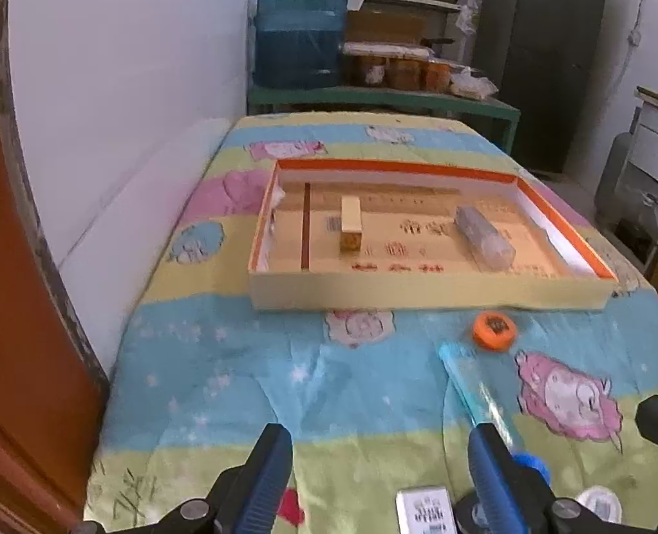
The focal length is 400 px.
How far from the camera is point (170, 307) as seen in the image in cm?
27.8

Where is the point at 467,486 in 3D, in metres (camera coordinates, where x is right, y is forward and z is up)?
(0.069, 0.169, -0.110)

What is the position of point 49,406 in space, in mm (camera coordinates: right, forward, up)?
(-154, 164, -66)

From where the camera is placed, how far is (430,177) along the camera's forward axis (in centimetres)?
46.0

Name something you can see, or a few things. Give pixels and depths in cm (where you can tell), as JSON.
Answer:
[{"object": "orange-rimmed box", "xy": [423, 292], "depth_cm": 27.2}, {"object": "black disc", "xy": [470, 516], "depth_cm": 14.5}, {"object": "wooden block", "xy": [351, 224], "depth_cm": 33.8}, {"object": "clear tube", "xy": [473, 388]}, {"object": "clear cylinder", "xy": [487, 237]}, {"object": "blue cap", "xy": [534, 464]}]

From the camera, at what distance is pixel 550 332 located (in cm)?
26.2

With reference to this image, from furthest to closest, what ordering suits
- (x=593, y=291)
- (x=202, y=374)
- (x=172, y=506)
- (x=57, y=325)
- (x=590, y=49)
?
(x=590, y=49) > (x=593, y=291) > (x=202, y=374) > (x=57, y=325) > (x=172, y=506)

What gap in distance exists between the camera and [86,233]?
0.221 meters

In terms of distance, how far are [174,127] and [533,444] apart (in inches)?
17.37

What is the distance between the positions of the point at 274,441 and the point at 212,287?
8.27 inches

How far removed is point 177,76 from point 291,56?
73.3cm

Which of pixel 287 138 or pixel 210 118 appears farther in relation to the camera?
pixel 287 138

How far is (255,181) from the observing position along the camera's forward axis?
1.549ft

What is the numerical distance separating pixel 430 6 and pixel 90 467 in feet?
7.913

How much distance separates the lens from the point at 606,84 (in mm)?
1772

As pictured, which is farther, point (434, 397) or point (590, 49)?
point (590, 49)

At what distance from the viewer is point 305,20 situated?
95.8cm

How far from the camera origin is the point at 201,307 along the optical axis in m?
0.278
